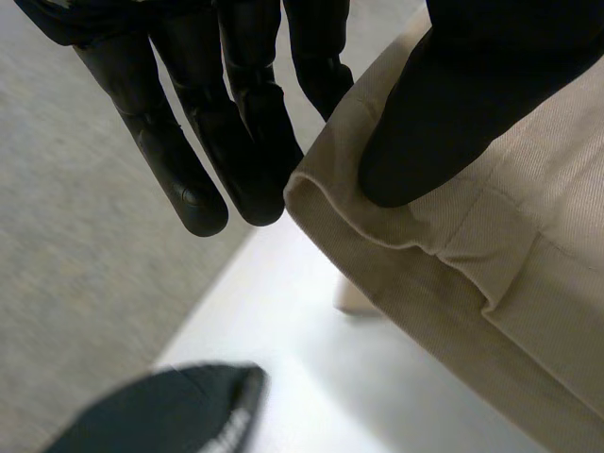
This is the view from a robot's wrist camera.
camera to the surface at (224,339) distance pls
~18.0 in
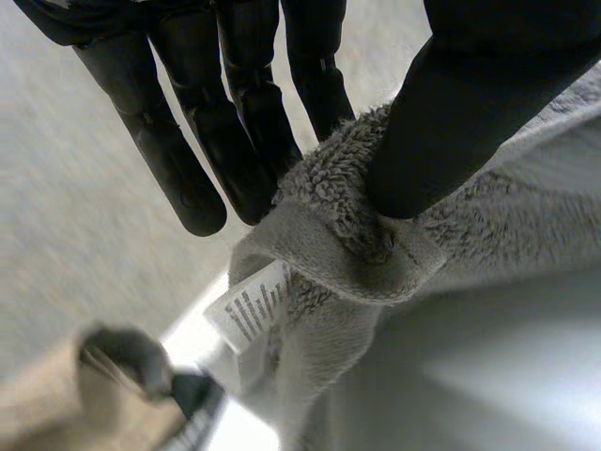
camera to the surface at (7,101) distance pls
~21.6 in
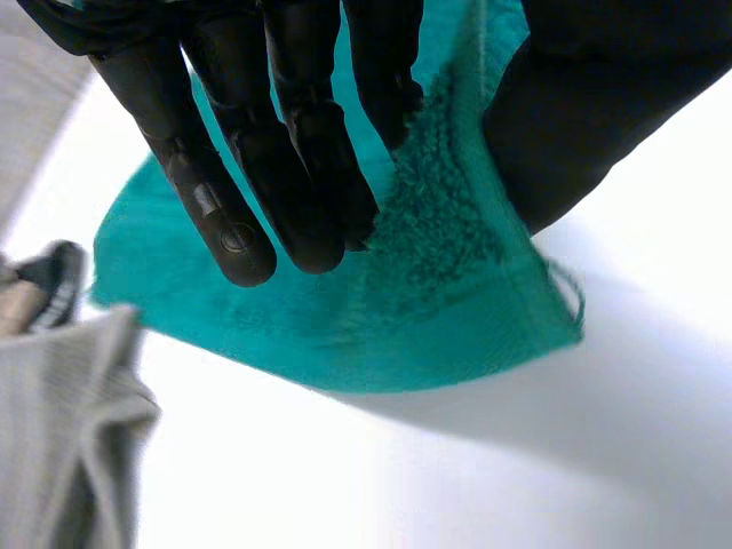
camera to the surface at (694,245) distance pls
~8.0 in
